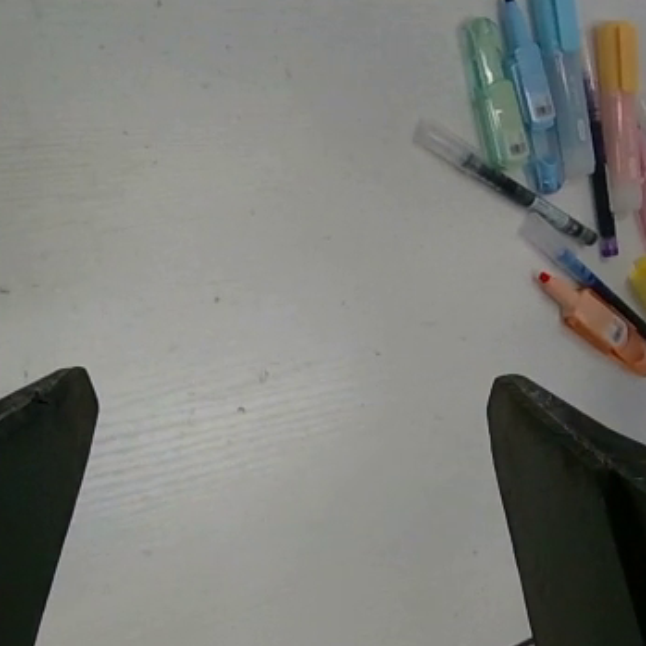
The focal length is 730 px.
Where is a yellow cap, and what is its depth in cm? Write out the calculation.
Pixel: (617, 41)
Edge pixels: (616, 23), (619, 91)
Size in the image = √((619 - 616)² + (91 - 23)²) = 68 px
True size ≈ 4.2 cm
Distance = focal length · true size / size in the image = 730 · 4.2 / 68 = 45.1 cm
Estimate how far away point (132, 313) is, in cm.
33.1
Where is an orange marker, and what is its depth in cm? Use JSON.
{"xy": [606, 330], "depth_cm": 45.2}
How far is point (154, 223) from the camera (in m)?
0.333
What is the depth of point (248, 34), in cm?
35.0
